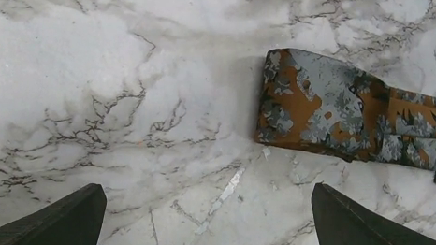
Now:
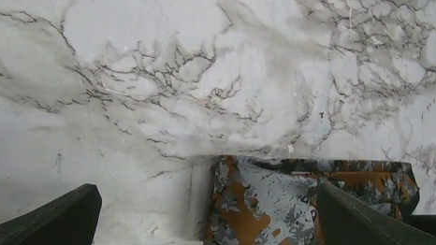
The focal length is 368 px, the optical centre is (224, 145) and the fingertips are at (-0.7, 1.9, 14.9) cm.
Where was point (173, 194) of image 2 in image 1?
out of view
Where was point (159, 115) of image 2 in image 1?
[95, 175]
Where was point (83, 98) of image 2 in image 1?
[2, 190]
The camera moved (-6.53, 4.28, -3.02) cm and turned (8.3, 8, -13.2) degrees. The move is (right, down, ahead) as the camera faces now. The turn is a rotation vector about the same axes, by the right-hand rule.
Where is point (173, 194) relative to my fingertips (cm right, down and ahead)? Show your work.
In image 1: out of view, so can't triangulate
Depth by eye ~ 23.0 cm
Right of the camera = (x - centre x) * depth / focal length = (173 - 224) * 23.0 / 368 = -3.2 cm
Down from the camera = (y - centre y) * depth / focal length = (194 - 145) * 23.0 / 368 = 3.1 cm
From the fingertips = (right, down, depth) - fingertips = (-3.2, 3.1, 23.0) - (-0.7, 1.9, 14.9) = (-2.5, 1.2, 8.1) cm
Would closing now pinch that exact spot? no
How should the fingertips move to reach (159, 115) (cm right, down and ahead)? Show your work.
In image 1: (95, 175)
Lens distortion: small
With the camera's turn undone = (95, 175) rotated by (-8.3, -8, 13.2) degrees = (21, 194)
Shift in x = 21 - 159 = -138 px
Pixels from centre = 21 - 224 = -203 px
Depth = (focal length * move right - pixels from centre * move ahead) / shift = (368 * (-6.53) - (-203) * (-3.02)) / (-138) = (-2403.04 - 613.06) / (-138) = -3016.1 / (-138) = 21.9 cm
Right of the camera = (x - centre x) * depth / focal length = (159 - 224) * 21.9 / 368 = -3.9 cm
Down from the camera = (y - centre y) * depth / focal length = (115 - 145) * 21.9 / 368 = -1.8 cm
From the fingertips = (right, down, depth) - fingertips = (-3.9, -1.8, 21.9) - (-0.7, 1.9, 14.9) = (-3.2, -3.7, 7.0) cm
Would closing now pinch that exact spot? no
